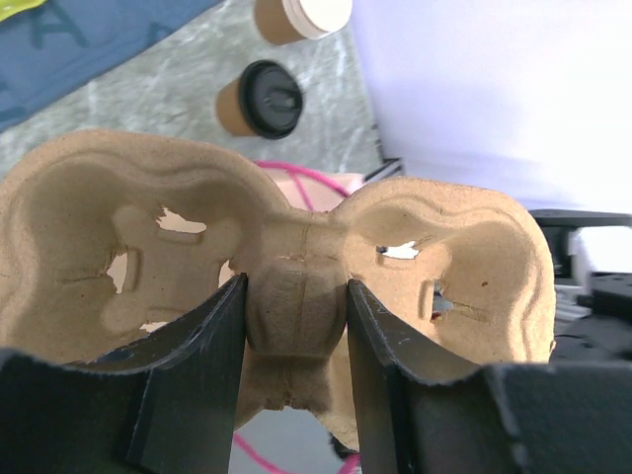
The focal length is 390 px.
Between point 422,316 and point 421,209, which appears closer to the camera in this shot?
point 421,209

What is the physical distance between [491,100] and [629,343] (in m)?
0.48

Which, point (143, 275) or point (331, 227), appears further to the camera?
point (143, 275)

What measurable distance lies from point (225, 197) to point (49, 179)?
0.06 m

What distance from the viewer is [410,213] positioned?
14.7 cm

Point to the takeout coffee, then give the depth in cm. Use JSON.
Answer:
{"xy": [262, 97], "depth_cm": 42.8}

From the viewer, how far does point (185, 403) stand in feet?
0.22

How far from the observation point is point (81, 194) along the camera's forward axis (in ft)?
0.46

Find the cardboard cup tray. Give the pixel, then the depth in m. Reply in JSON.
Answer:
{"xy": [444, 268], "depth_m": 0.181}

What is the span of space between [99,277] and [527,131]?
25.10 inches

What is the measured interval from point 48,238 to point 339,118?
58.0 cm

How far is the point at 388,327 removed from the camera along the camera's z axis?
0.10m

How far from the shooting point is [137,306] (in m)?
0.16

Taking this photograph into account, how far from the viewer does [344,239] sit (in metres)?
0.14

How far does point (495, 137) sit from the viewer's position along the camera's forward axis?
2.092 feet

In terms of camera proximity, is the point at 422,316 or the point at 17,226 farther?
the point at 422,316

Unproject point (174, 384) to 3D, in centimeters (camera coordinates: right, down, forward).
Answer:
(-2.3, 2.4, 6.3)

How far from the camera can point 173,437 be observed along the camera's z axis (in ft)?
0.21

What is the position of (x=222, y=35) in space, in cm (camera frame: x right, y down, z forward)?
(-12.0, -26.7, 50.0)
